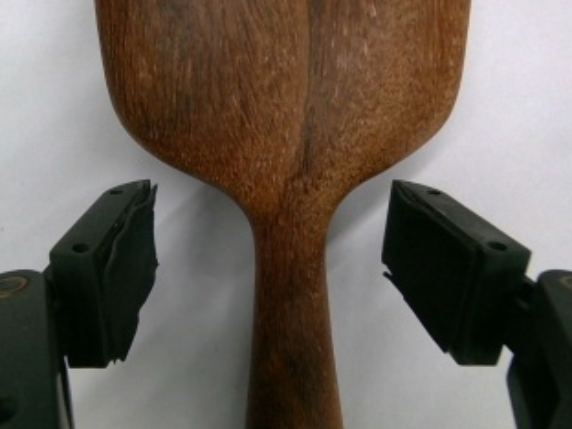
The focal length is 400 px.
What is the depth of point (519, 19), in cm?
12.3
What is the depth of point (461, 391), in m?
0.128
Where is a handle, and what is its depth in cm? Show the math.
Pixel: (292, 387)
Endpoints: (253, 319), (329, 319)
Size in pixels = 329 - 253 = 76 px
Real size ~ 1.9 cm
Depth = focal length * real size / size in pixels = 400 * 1.9 / 76 = 10.0 cm
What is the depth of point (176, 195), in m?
0.121
